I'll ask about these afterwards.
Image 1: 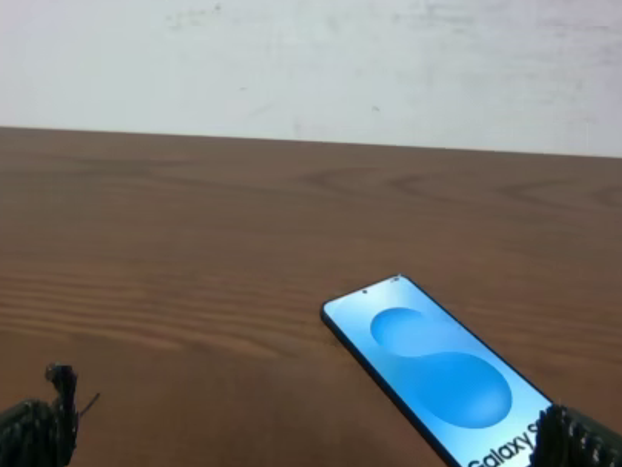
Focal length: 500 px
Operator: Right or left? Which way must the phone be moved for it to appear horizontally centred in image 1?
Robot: left
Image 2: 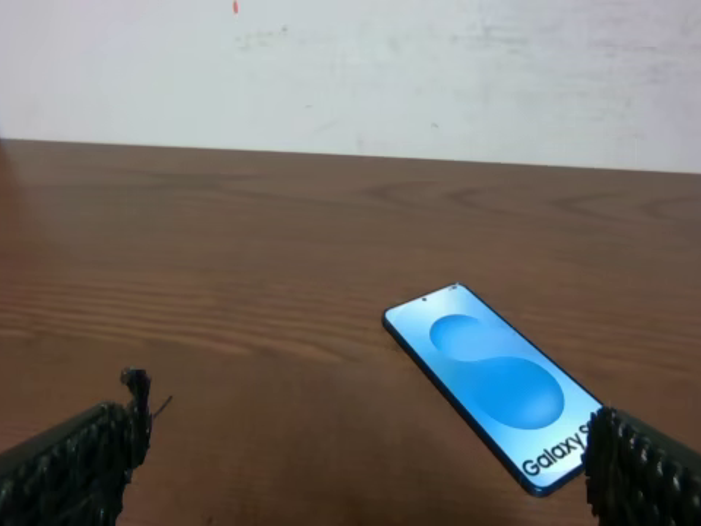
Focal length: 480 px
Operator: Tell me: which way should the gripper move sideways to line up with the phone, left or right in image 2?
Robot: right
